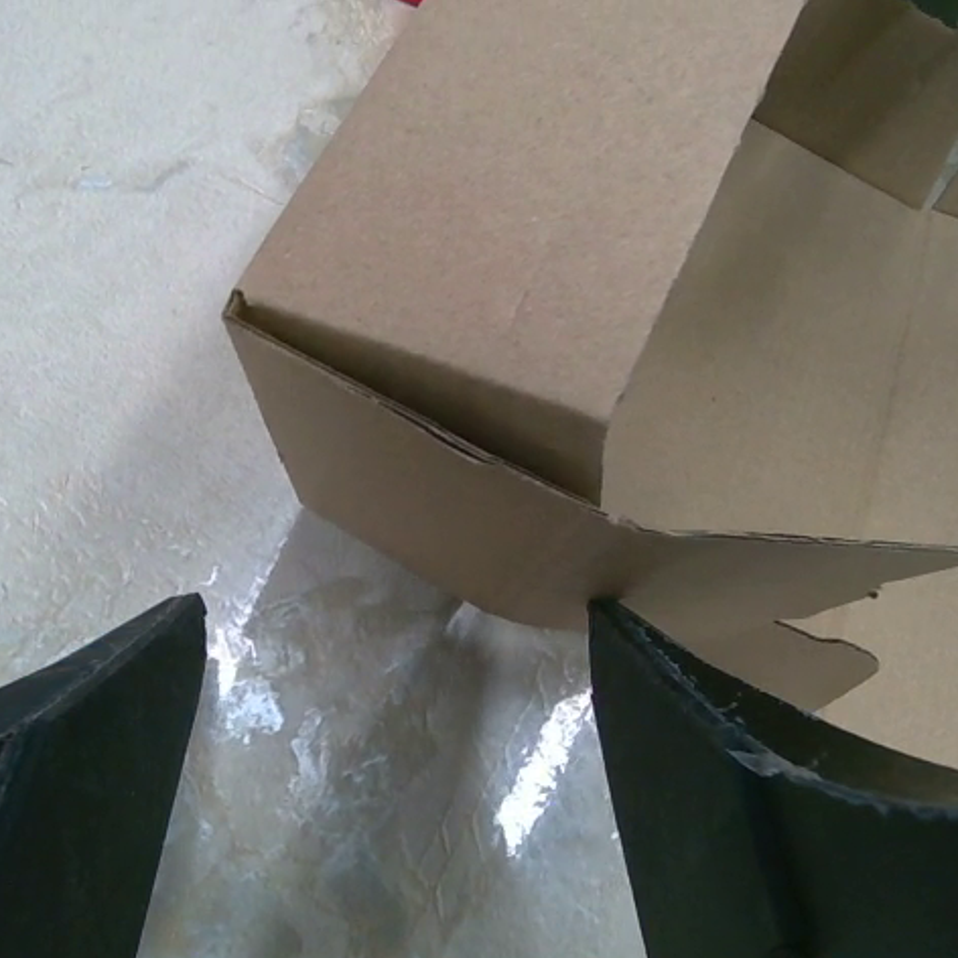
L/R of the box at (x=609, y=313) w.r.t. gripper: right
